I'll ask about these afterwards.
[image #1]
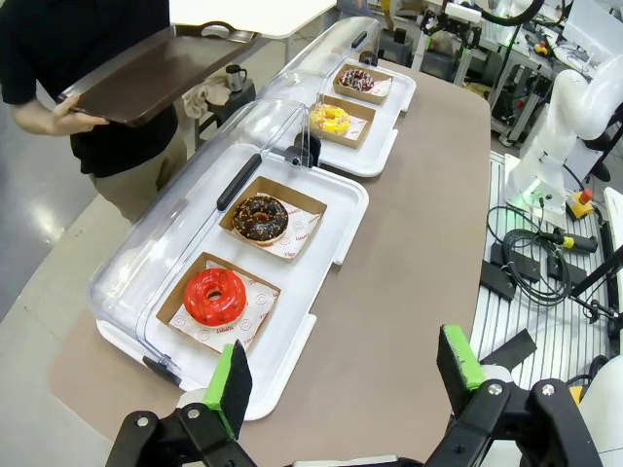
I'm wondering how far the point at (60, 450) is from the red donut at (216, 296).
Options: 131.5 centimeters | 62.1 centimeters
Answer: 131.5 centimeters
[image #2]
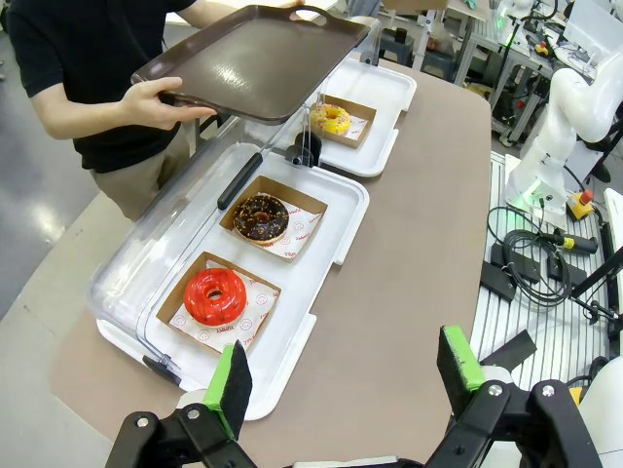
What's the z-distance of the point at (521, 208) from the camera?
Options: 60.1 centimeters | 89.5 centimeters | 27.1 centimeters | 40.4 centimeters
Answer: 89.5 centimeters
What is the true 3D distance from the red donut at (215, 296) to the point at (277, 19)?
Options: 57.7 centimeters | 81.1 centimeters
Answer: 57.7 centimeters
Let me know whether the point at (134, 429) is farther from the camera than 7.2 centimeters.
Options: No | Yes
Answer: Yes
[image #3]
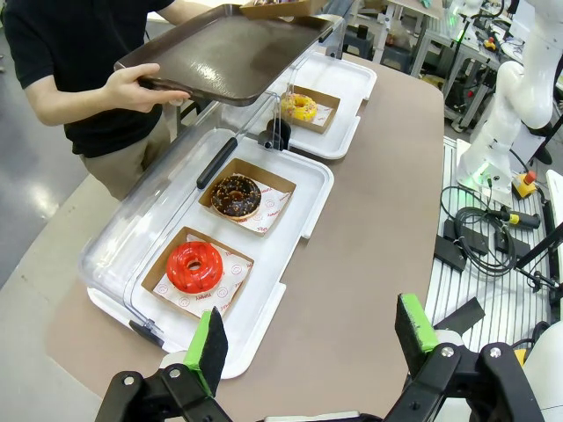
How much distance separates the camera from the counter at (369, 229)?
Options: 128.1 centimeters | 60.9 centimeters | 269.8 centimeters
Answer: 60.9 centimeters
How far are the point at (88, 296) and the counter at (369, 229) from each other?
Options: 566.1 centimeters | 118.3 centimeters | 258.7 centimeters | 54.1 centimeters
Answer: 54.1 centimeters
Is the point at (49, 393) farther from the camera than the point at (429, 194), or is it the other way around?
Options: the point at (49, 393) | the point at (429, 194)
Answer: the point at (49, 393)
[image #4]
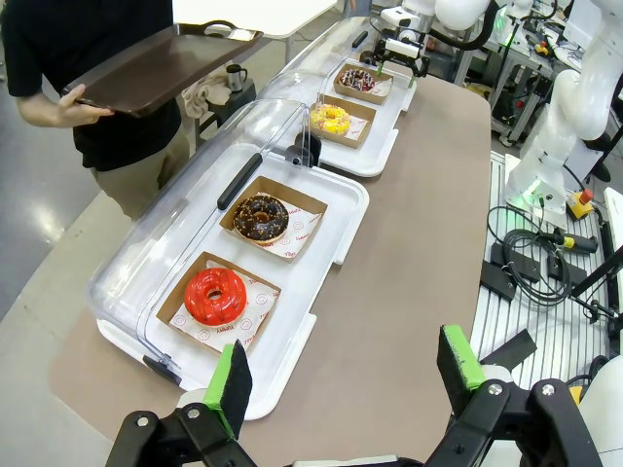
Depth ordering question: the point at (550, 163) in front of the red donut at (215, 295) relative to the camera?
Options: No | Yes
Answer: No
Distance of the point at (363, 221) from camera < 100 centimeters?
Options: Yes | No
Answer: Yes
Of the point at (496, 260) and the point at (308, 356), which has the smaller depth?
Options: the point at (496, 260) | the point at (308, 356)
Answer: the point at (308, 356)
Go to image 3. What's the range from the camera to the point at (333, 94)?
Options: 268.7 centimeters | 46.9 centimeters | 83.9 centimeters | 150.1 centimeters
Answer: 83.9 centimeters
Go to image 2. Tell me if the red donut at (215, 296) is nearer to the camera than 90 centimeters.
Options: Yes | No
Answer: Yes
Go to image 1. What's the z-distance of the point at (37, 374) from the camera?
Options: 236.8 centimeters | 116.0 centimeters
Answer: 116.0 centimeters
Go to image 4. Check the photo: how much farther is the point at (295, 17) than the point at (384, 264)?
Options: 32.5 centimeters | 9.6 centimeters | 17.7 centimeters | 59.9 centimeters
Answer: 59.9 centimeters
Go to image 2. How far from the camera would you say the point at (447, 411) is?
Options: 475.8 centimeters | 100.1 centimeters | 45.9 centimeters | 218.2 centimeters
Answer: 45.9 centimeters
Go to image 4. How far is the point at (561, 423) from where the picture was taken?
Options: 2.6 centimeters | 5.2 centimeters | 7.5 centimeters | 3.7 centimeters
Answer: 7.5 centimeters
